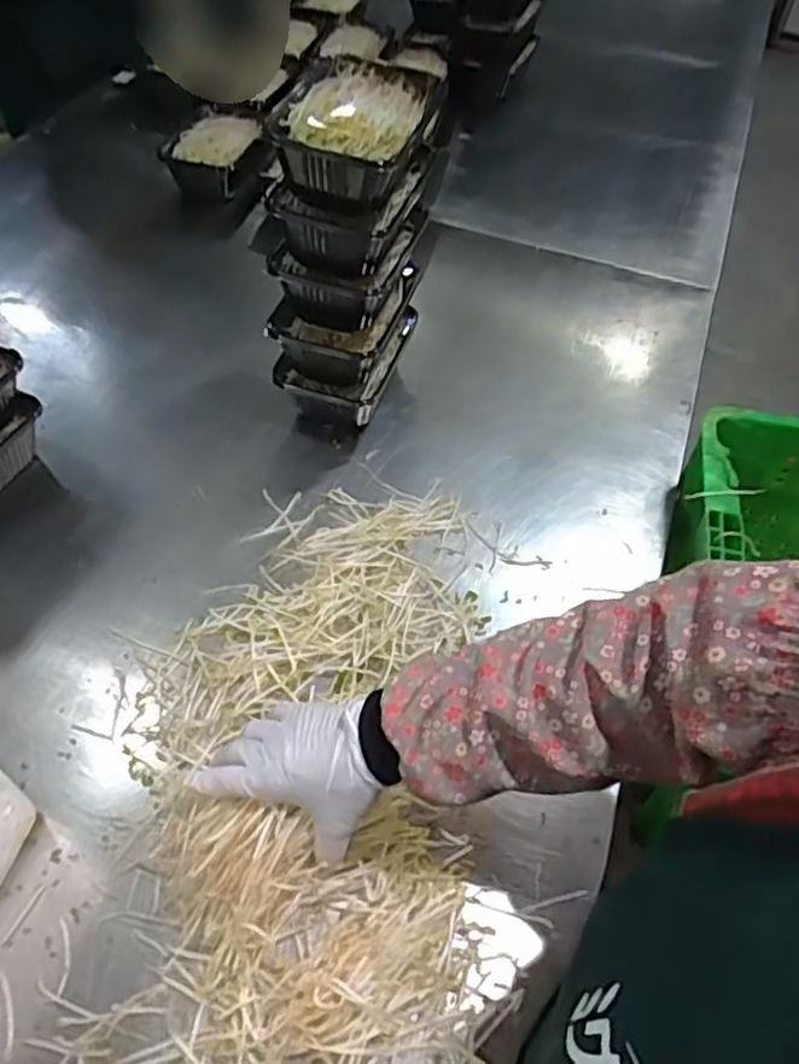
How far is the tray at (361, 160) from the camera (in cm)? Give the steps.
Opposite edges: (390, 66), (308, 192)
Physical size ≈ 13.5 cm
Size in the image = √((390 - 308)² + (192 - 66)²) = 150 px
Focal length ≈ 750 px
Depth = focal length × physical size / size in the image = 750 × 13.5 / 150 = 67.5 cm
